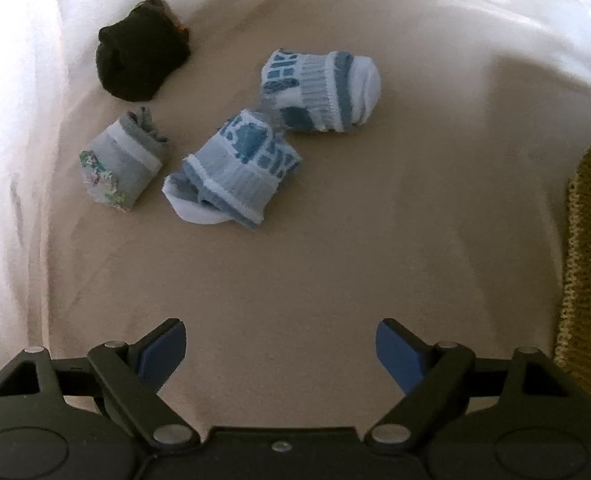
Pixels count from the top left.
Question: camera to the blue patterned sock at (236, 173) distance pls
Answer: Roughly 7.7 in

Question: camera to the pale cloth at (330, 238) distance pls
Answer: Roughly 8.6 in

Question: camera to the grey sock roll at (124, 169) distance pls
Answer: Roughly 8.4 in

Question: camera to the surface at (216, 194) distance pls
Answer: Roughly 7.7 in

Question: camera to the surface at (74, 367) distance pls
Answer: Roughly 3.2 in

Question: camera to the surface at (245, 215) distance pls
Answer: Roughly 7.8 in

